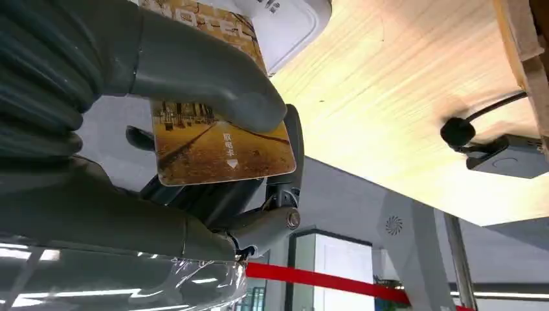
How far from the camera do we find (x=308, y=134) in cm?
29.1

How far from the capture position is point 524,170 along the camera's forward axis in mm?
278
